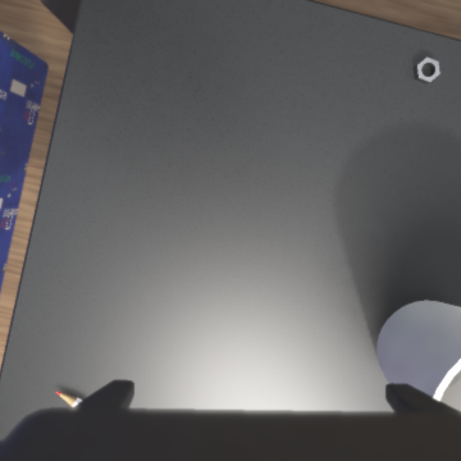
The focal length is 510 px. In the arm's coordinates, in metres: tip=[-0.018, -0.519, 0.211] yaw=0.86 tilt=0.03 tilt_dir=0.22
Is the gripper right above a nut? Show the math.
Nut: pixel (430, 65)
Going straight down, the gripper lands at: (232, 270)
Offset right in the picture ~ 0.119 m
Offset up in the picture ~ 0.127 m
Picture right, in the arm's axes = (cos(yaw), sin(yaw)) = (cos(0.86), sin(0.86)) = (0.652, 0.758)
Picture up, in the arm's axes = (-sin(yaw), cos(yaw)) = (-0.758, 0.652)
Move = offset right * picture right + offset up * picture up = 0.119 * (0.652, 0.758) + 0.127 * (-0.758, 0.652) = (-0.019, 0.173) m
Goal = tip + move = (-0.018, -0.519) + (-0.019, 0.173) = (-0.037, -0.346) m
Distance to move = sqrt((-0.019)**2 + 0.173**2) = 0.174 m
Lined up (within 0.02 m)? 0.174 >= 0.02, so no
